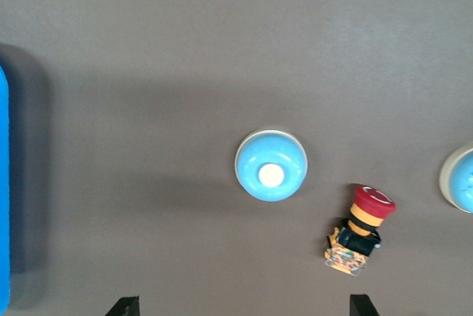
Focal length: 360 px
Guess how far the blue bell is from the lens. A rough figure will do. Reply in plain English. Its depth is about 28 centimetres.
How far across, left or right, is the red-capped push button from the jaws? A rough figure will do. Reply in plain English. Best guess: 9 centimetres right.
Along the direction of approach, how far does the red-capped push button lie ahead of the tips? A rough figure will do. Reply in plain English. 15 centimetres ahead.
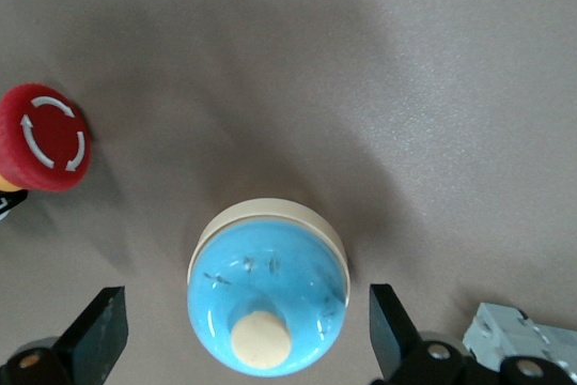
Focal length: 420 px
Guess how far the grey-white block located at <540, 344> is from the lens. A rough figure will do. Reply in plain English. Its depth is about 15 centimetres.
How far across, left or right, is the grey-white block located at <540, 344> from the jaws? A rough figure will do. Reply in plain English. Best guess: 11 centimetres right.
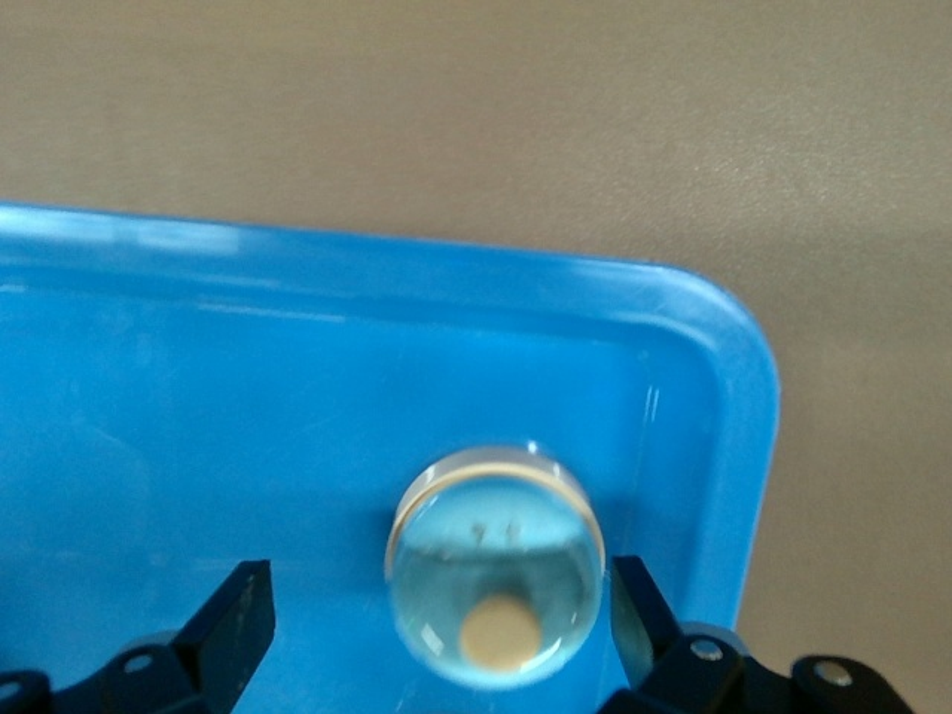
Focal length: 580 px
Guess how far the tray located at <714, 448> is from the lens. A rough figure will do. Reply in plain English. Its depth is about 14 centimetres.
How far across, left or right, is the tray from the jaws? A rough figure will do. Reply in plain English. Best guess: 7 centimetres right.
